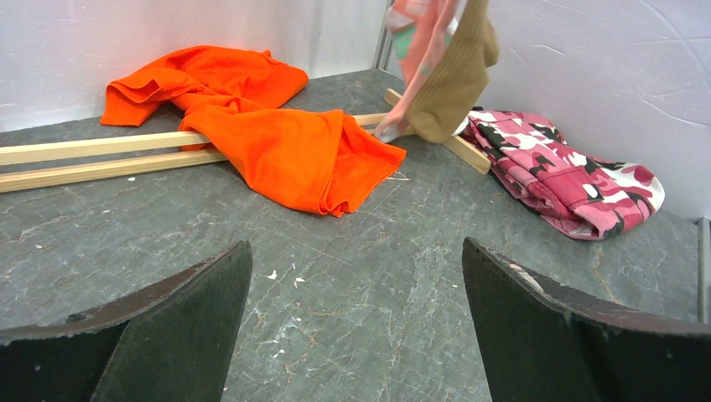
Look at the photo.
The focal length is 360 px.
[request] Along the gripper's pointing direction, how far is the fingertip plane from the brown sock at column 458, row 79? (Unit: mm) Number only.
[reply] 335
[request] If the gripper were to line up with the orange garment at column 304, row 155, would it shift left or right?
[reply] left
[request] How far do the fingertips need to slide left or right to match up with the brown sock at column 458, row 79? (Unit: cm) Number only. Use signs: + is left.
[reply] -12.9
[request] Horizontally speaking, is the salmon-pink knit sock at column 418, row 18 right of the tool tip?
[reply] Yep.
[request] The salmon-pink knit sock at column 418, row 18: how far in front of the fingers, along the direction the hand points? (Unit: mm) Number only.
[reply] 416
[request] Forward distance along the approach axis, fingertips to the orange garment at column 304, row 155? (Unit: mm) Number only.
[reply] 250
